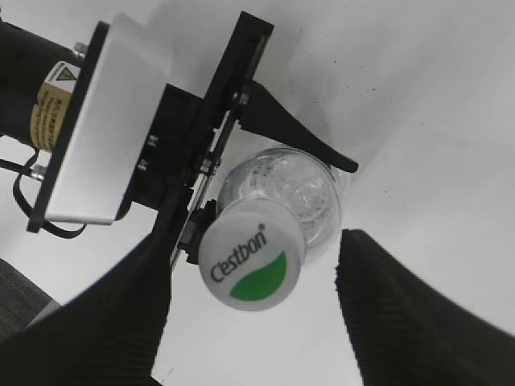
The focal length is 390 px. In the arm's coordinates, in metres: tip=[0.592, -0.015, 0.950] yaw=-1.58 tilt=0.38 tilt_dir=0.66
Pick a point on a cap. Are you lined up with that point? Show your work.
Cap: pixel (252, 262)
Where the gripper would land: (255, 260)
Offset right in the image ≈ 0.002 m
Offset up in the image ≈ 0.005 m
Image right, in the arm's axes = (cos(yaw), sin(yaw)) = (cos(-1.58), sin(-1.58)) = (-0.009, -1.000)
Image up, in the arm's axes = (-sin(yaw), cos(yaw)) = (1.000, -0.009)
Move = offset right × image right + offset up × image up = 0.002 × (-0.009, -1.000) + 0.005 × (1.000, -0.009) = (0.005, -0.002) m
Goal = tip + move = (0.592, -0.015) + (0.005, -0.002) = (0.597, -0.017) m
Length of the move = √(0.005² + (-0.002)²) = 0.005 m
Lined up (within 0.02 m)? 0.005 < 0.02, so yes
